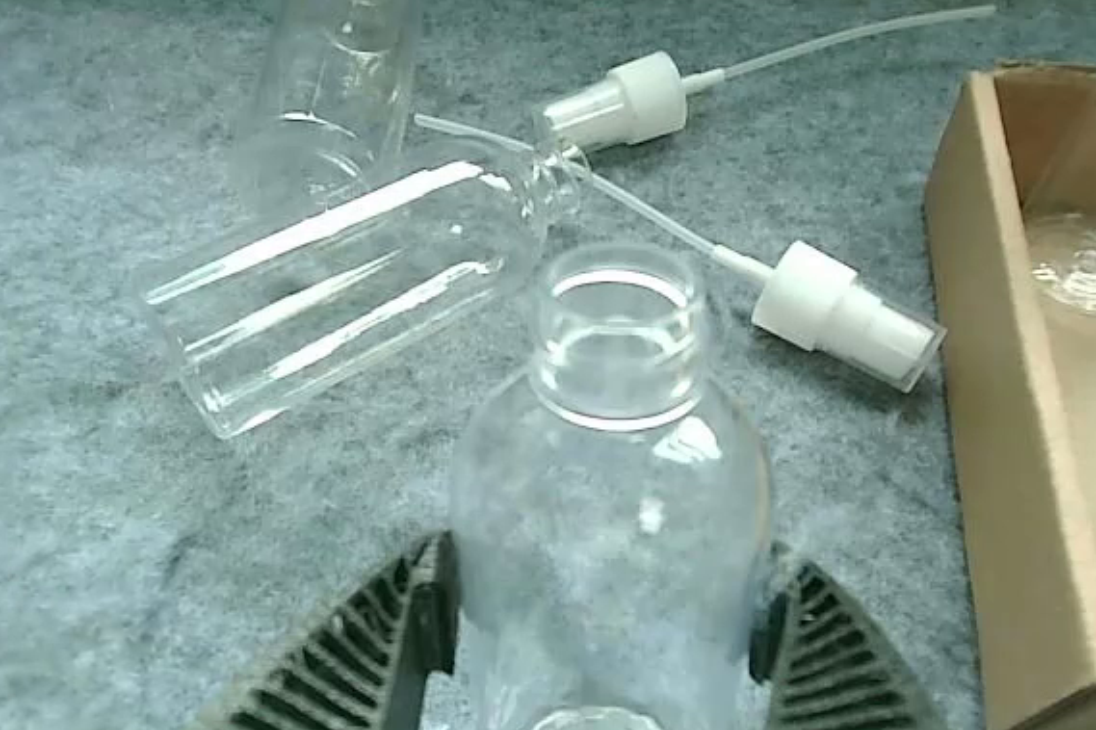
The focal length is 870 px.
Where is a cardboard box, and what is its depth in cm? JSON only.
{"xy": [1046, 395], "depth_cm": 16.8}
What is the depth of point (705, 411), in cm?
11.5
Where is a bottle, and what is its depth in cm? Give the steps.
Position in the image: (611, 484)
Opposite edges: (459, 551), (765, 551)
Span in pixels = 765 - 459 = 306 px
Real span ≈ 4.2 cm
Distance = focal length * real span / span in pixels = 870 * 4.2 / 306 = 11.9 cm
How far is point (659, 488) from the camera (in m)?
0.110
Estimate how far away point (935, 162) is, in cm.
24.3
